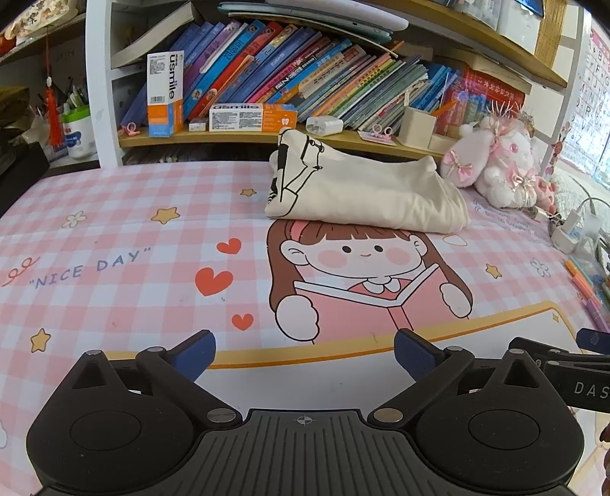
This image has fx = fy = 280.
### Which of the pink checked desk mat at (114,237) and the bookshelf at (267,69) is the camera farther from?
the bookshelf

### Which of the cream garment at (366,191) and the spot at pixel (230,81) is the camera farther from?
the spot at pixel (230,81)

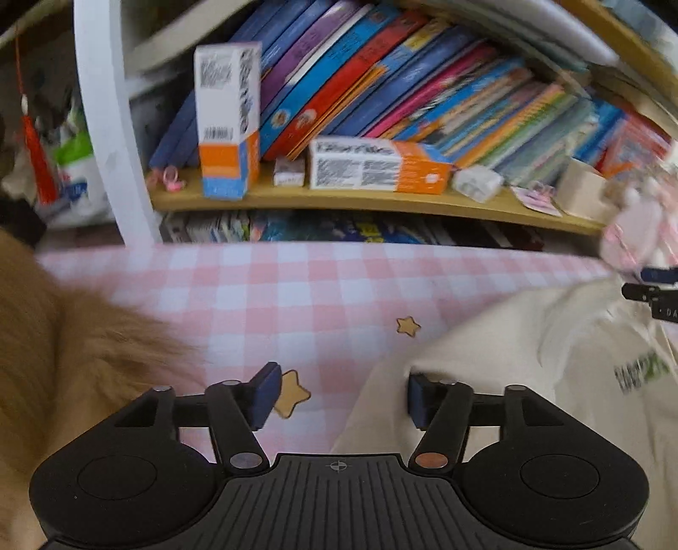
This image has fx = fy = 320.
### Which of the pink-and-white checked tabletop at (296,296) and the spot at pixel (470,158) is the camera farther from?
the spot at pixel (470,158)

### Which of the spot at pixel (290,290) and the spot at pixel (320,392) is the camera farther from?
the spot at pixel (290,290)

